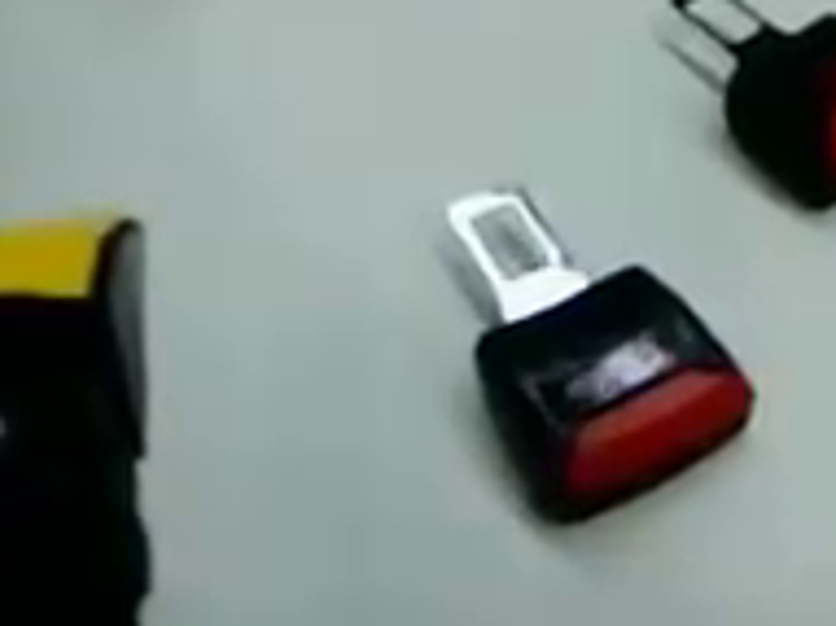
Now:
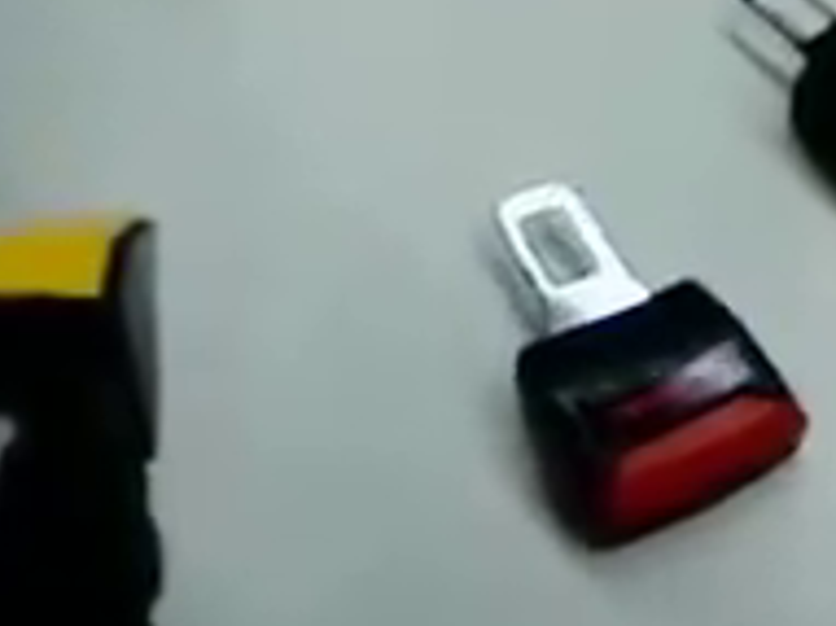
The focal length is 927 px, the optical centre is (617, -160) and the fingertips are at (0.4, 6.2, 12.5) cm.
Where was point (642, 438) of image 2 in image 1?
[600, 416]
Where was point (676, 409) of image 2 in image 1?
[632, 386]
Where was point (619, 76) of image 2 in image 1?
[559, 84]
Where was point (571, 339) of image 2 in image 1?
[525, 326]
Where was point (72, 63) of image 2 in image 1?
[35, 87]
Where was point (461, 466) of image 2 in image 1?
[427, 452]
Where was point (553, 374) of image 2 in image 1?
[512, 360]
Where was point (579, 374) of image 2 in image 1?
[537, 358]
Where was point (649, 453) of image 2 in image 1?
[608, 429]
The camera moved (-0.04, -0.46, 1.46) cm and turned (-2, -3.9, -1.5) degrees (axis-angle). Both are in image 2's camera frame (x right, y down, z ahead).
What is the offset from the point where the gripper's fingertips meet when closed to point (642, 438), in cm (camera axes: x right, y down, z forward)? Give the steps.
Match in image 1: (600, 416)
Lens distortion: too large to triangulate
Depth by eye ≈ 15.2 cm
Right of the camera ≈ 0.5 cm
Down from the camera ≈ 11.6 cm
From the fingertips = (right, down, depth) - fingertips = (0.5, 11.6, 15.2) - (0.4, 6.2, 12.5) = (0.1, 5.4, 2.7) cm
Would the fingertips close on that exact spot? no
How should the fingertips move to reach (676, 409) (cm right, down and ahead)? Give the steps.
Match in image 1: (632, 386)
Lens distortion: too large to triangulate
Depth by eye ≈ 15.7 cm
Right of the camera ≈ 1.1 cm
Down from the camera ≈ 11.2 cm
From the fingertips = (right, down, depth) - fingertips = (1.1, 11.2, 15.7) - (0.4, 6.2, 12.5) = (0.7, 5.0, 3.2) cm
Would the fingertips close on that exact spot? no
